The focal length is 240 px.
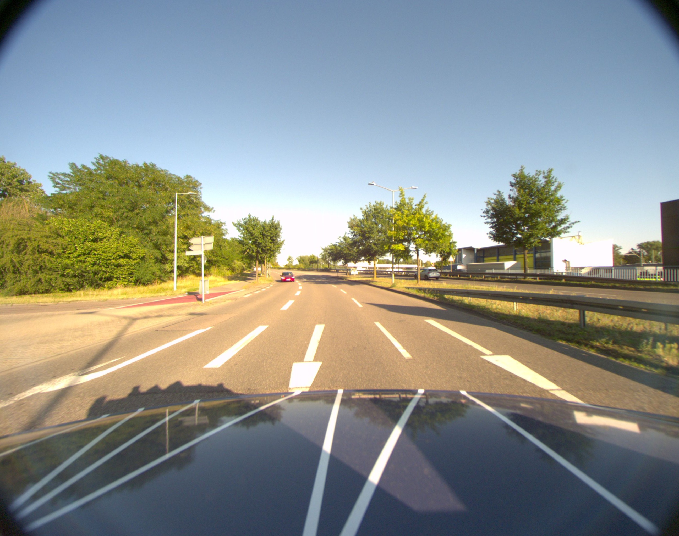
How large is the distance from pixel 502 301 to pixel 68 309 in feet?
62.7

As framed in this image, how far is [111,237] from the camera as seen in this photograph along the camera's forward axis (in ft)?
67.7

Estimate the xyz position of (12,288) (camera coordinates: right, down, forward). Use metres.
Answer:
(-21.28, 1.16, 15.44)

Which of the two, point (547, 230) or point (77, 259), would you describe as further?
point (547, 230)

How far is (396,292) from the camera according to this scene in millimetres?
15670

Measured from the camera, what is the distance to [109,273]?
731 inches

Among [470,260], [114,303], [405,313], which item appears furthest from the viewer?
[470,260]

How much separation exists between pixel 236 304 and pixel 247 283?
686 inches

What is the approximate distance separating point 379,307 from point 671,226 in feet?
91.6

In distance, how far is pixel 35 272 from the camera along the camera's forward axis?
52.6 ft

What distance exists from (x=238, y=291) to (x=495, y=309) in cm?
1923

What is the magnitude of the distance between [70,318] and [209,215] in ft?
101

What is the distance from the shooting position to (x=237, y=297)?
15.7 m

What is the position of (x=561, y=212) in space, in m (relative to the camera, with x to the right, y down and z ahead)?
(18.30, -4.81, 19.78)

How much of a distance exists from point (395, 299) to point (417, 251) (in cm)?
692

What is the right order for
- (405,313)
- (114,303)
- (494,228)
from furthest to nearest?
(494,228), (114,303), (405,313)

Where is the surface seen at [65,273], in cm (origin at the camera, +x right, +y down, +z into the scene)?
(-1993, 23, 1726)

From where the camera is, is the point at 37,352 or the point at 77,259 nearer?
the point at 37,352

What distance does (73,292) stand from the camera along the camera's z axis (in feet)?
59.1

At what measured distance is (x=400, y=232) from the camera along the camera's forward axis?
1836cm

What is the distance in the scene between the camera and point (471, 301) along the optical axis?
32.6 feet

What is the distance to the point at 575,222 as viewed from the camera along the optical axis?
18639mm
